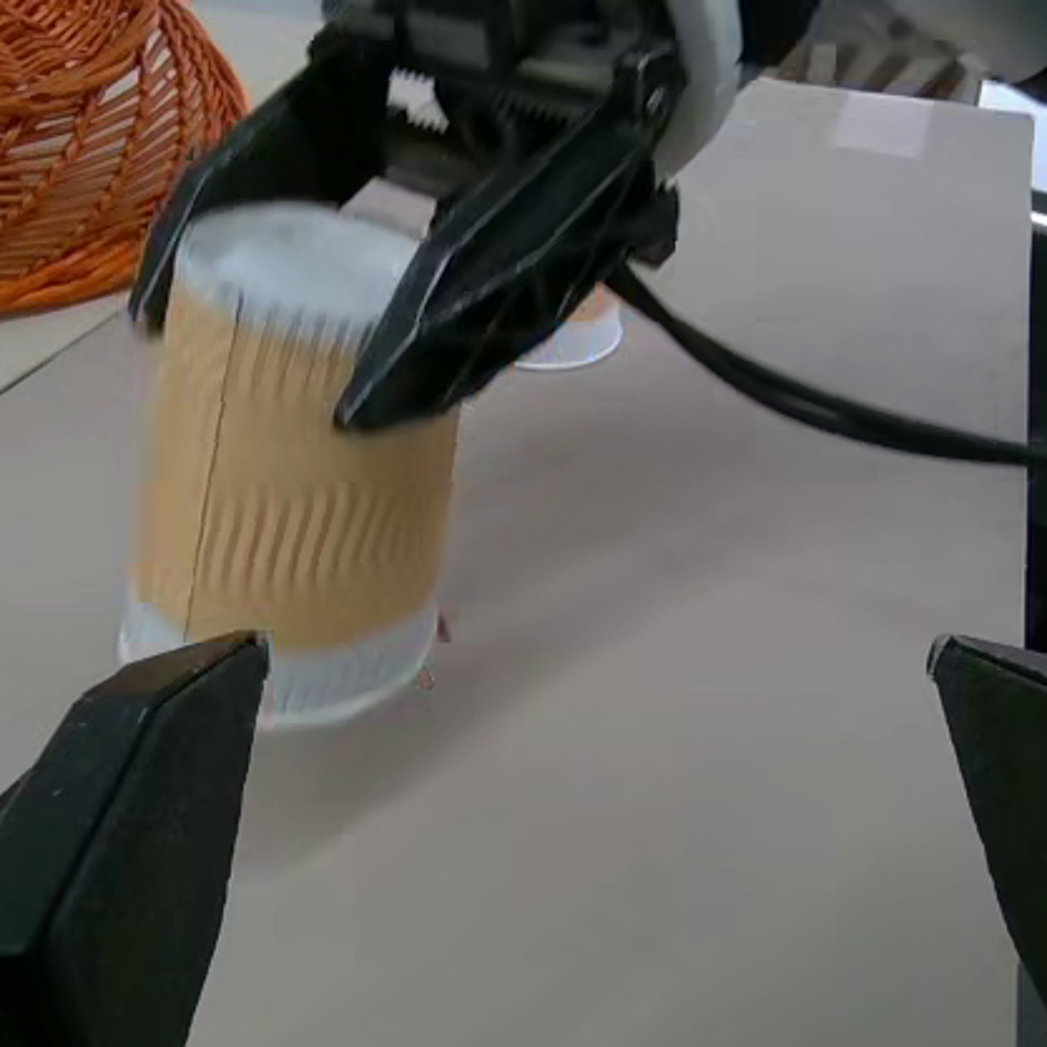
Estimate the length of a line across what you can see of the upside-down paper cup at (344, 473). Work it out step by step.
Actual size ≈ 5.9 cm
Endpoints: (147, 449), (451, 487)
Apparent size = √((451 - 147)² + (487 - 449)²) = 306 px
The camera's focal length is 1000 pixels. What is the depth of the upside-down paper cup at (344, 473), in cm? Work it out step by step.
Depth = focal length · actual size / apparent size = 1000 · 5.9 / 306 = 19.3 cm
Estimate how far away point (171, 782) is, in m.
0.075
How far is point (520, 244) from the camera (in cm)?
16.3
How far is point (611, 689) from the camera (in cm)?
28.4
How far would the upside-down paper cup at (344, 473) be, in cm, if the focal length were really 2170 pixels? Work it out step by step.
Depth = focal length · actual size / apparent size = 2170 · 5.9 / 306 = 41.8 cm
